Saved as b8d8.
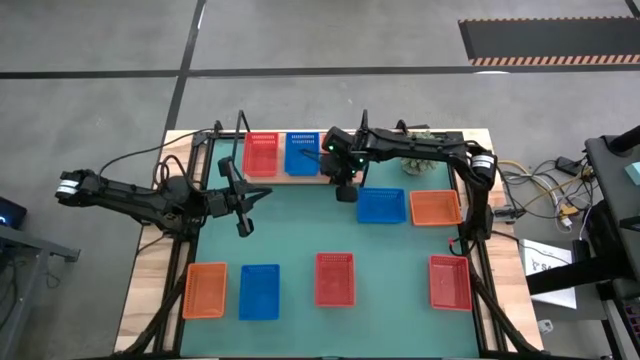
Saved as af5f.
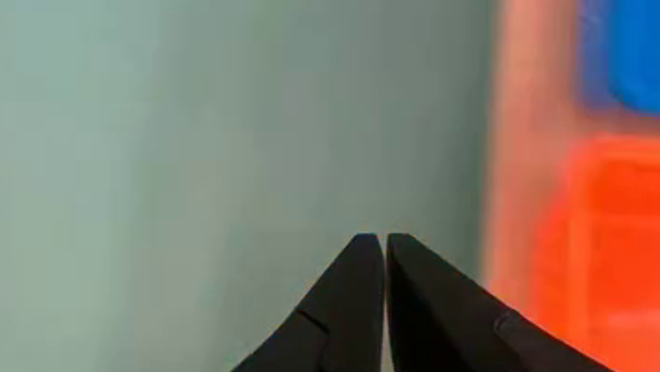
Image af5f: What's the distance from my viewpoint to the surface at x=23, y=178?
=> The range from the camera to the surface at x=23, y=178 is 21.9cm.
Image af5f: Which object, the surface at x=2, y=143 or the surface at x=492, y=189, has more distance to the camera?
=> In terms of distance to the camera, between the surface at x=2, y=143 and the surface at x=492, y=189 the larger belongs to the surface at x=2, y=143.
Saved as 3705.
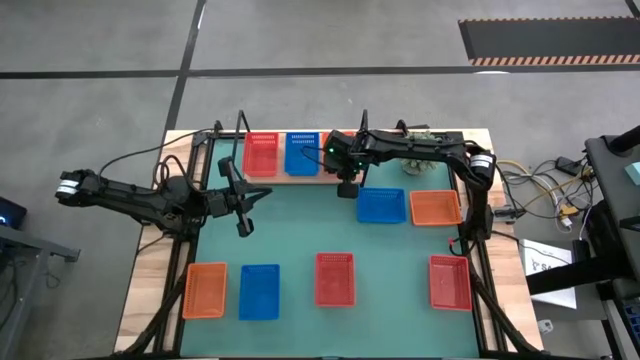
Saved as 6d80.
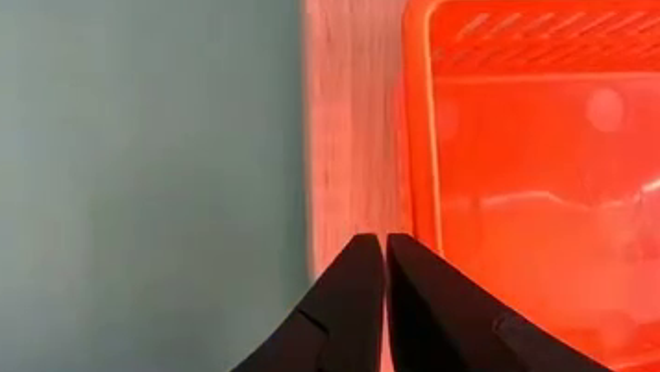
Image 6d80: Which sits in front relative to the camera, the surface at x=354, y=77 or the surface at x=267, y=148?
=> Looking at the surface at x=354, y=77 and the surface at x=267, y=148, what sits nearer the lens is the surface at x=354, y=77.
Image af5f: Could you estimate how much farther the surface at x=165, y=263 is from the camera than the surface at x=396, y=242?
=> The front-to-back separation from the surface at x=396, y=242 back to the surface at x=165, y=263 is 11.7cm.
